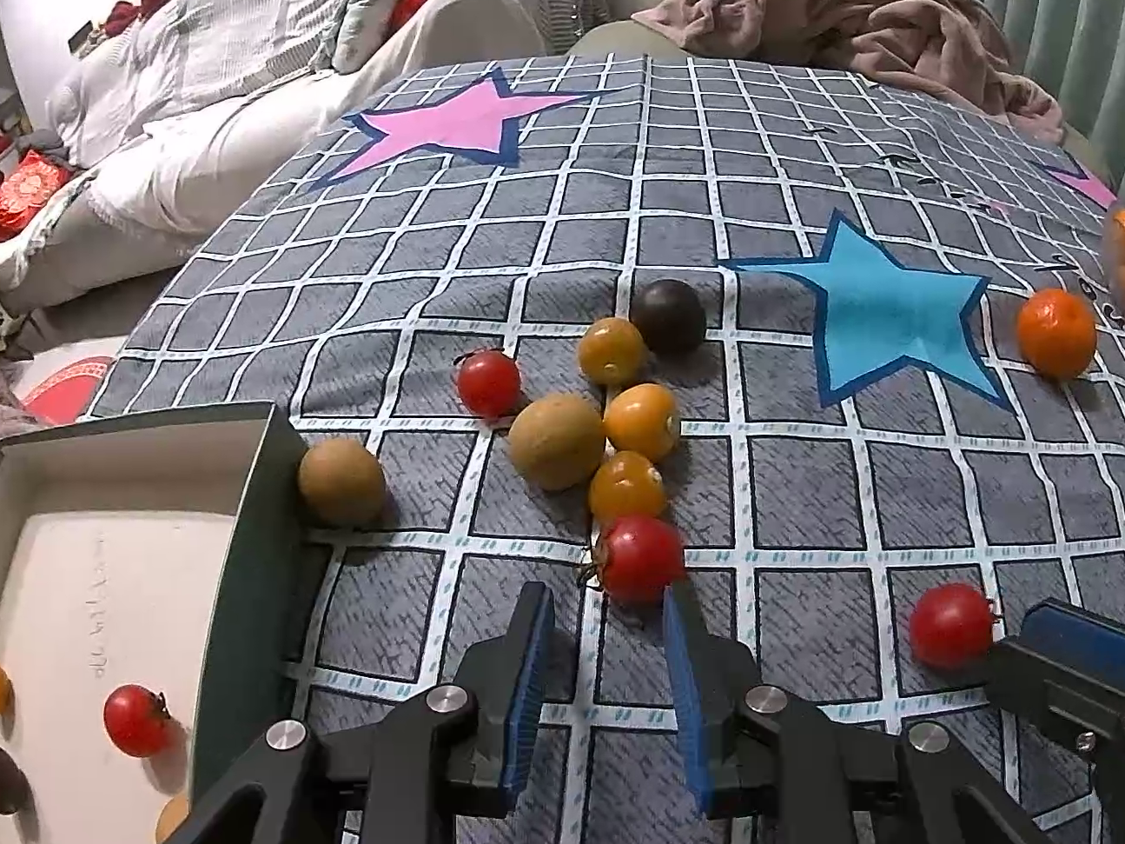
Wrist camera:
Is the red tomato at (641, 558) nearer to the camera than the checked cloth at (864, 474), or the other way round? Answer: The red tomato.
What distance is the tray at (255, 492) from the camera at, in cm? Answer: 11.8 cm.
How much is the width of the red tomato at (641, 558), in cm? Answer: 2.1 cm.
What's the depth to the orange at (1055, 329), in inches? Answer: 6.1 in.
